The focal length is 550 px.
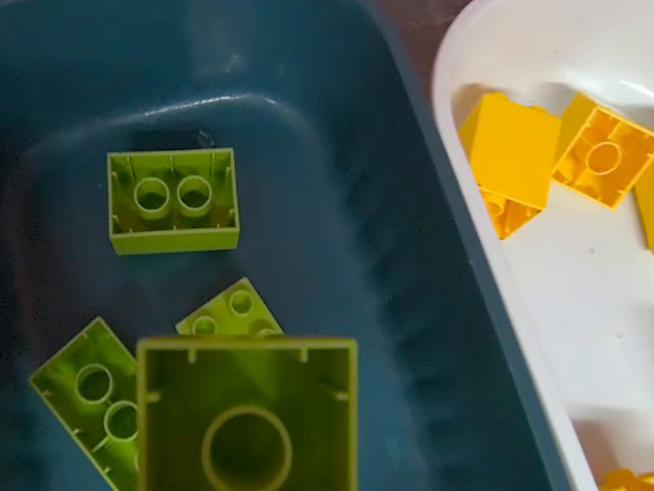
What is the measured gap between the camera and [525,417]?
16.6cm

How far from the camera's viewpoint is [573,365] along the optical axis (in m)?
0.24

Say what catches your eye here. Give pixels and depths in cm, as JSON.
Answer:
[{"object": "dark teal tub", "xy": [419, 180], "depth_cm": 19.3}, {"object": "long lime green brick", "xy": [249, 469], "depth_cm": 7.9}]

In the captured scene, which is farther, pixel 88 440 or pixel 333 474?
pixel 88 440

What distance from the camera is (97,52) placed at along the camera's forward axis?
20.0 centimetres

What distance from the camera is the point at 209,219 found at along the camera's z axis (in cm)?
21.3

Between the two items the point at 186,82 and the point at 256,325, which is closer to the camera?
the point at 256,325

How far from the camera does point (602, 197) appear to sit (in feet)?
0.86

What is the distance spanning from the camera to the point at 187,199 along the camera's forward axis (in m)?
0.21

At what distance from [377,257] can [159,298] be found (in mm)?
88

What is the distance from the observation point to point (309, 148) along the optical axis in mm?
246

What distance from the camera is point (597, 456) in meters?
0.23

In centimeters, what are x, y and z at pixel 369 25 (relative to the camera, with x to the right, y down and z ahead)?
(1.2, -6.7, 19.8)

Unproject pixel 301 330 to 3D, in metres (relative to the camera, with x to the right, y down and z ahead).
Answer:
(-0.012, 0.032, 0.222)

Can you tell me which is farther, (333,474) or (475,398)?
(475,398)

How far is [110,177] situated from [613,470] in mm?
218

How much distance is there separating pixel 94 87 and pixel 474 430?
182 millimetres

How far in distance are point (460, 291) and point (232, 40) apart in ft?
0.40
